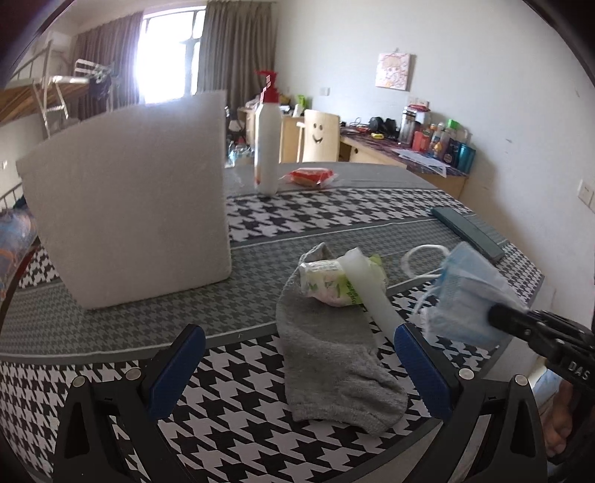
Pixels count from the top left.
What's the depth to the grey sock at (x=331, y=342)? In cm, please. Use a full sentence.
By my estimate, the grey sock at (x=331, y=342) is 16.0 cm from the camera.
Looking at this photo, is the worktop at (x=335, y=208) farther from the camera than the white tube at (x=368, y=290)?
yes
Estimate the camera's range to the red packet at (x=311, y=176). In cm, please. Use a full sentence.
In this image, the depth of the red packet at (x=311, y=176) is roughly 38.4 cm.
